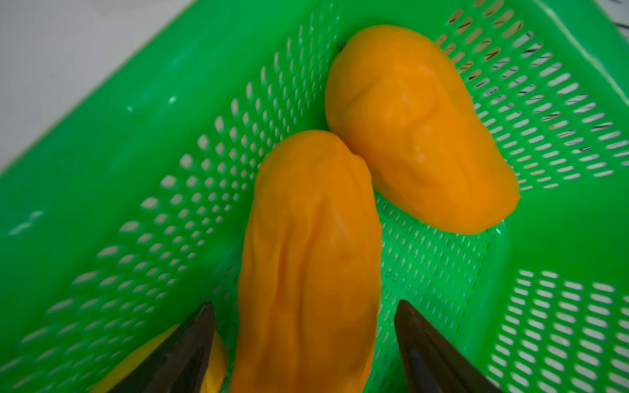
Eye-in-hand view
Suppose the fingertips of the gripper sit at the origin. Along the camera axes, x right, y down, z forward, where is the wrinkled orange mango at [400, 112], in cm?
=> 4.5, -8.6, 1.1
